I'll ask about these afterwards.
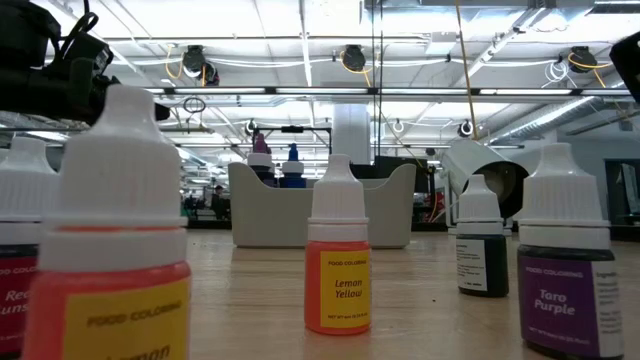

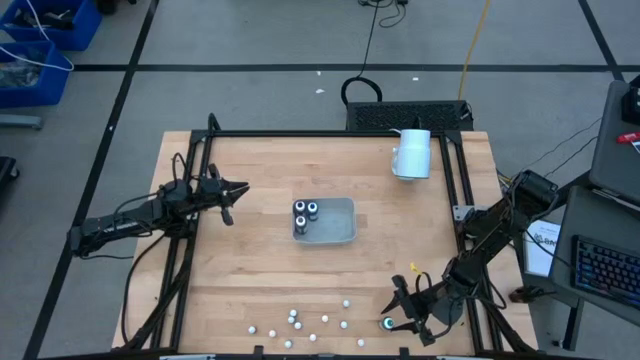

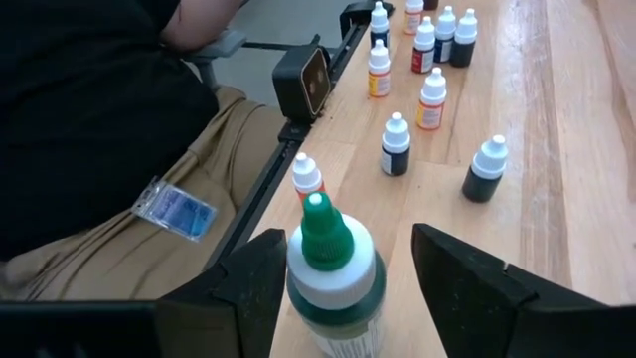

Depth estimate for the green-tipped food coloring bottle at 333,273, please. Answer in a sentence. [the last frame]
From where the picture was taken, the green-tipped food coloring bottle at 333,273 is about 9.1 cm away.
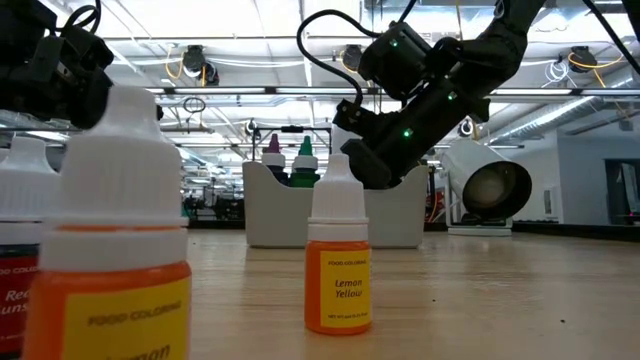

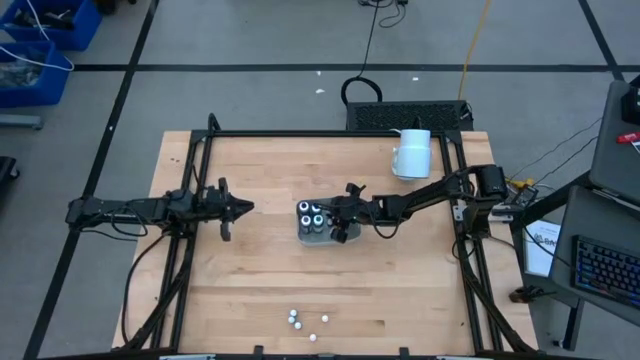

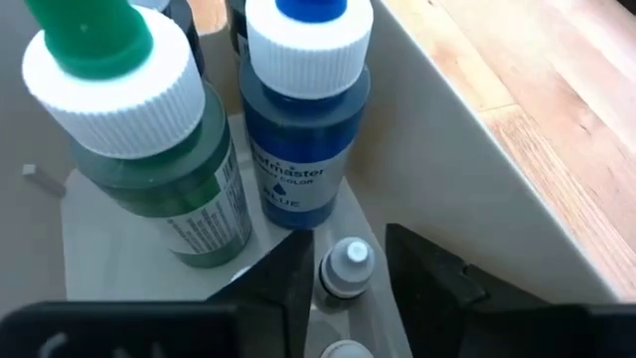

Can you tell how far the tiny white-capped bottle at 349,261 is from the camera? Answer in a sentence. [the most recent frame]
The camera is separated from the tiny white-capped bottle at 349,261 by 10.1 cm.
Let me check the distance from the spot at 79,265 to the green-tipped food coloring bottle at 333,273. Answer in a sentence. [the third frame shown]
As the crow flies, the spot at 79,265 to the green-tipped food coloring bottle at 333,273 is 50.2 cm.
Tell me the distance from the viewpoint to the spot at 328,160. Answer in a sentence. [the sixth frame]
The distance from the camera to the spot at 328,160 is 9.3 cm.
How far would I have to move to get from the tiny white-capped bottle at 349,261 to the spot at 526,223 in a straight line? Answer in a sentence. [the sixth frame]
A string stretched from the tiny white-capped bottle at 349,261 to the spot at 526,223 would measure 5.0 cm.
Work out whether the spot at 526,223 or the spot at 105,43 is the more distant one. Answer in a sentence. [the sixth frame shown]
In terms of distance to the camera, between the spot at 526,223 and the spot at 105,43 the larger belongs to the spot at 526,223.
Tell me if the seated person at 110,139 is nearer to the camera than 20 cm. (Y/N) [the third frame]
N
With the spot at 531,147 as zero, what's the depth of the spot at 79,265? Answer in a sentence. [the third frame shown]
With the spot at 531,147 set to zero depth, the spot at 79,265 sits at 21.9 cm.
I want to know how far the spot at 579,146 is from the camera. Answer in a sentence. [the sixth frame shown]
From where the picture was taken, the spot at 579,146 is about 19.4 cm away.
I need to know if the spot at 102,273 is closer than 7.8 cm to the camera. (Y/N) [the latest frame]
N
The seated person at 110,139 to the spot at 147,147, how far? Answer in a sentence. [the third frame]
As the crow flies, the seated person at 110,139 to the spot at 147,147 is 5.1 cm.
